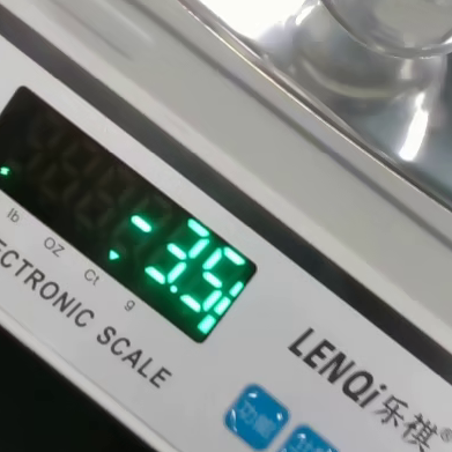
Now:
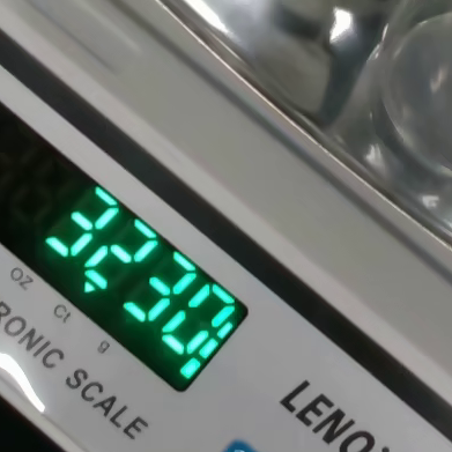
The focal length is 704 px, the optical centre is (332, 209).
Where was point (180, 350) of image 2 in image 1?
[197, 308]
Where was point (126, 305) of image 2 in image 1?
[147, 269]
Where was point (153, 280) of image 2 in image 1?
[170, 246]
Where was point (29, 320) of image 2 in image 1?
[62, 285]
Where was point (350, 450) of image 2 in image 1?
[352, 388]
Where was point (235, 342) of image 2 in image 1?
[246, 298]
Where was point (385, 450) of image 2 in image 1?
[383, 387]
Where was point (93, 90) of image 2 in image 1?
[113, 78]
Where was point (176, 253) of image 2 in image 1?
[191, 221]
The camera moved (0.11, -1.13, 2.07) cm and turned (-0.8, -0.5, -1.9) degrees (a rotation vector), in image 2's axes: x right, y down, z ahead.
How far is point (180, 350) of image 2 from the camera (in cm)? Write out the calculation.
Same point in image 1: (197, 308)
Lens distortion: small
Corrected for the turn = (197, 308) rotated by (0.8, 0.5, 1.9) degrees = (201, 293)
Disparity in y = 293 - 350 = -57 px
Pixels from centre = 293 - 209 = 84 px
Depth = (focal length · move down - pixels from centre · move ahead) / disparity = (704 · (-1.13) - 84 · 2.07) / (-57) = (-795.52 - 173.88) / (-57) = -969.4 / (-57) = 17.0 cm
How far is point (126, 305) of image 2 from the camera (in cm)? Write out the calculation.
Same point in image 1: (147, 269)
Lens distortion: small
Corrected for the turn = (147, 269) rotated by (0.8, 0.5, 1.9) degrees = (152, 253)
Disparity in y = 253 - 305 = -52 px
Pixels from centre = 253 - 209 = 44 px
Depth = (focal length · move down - pixels from centre · move ahead) / disparity = (704 · (-1.13) - 44 · 2.07) / (-52) = (-795.52 - 91.08) / (-52) = -886.6 / (-52) = 17.1 cm
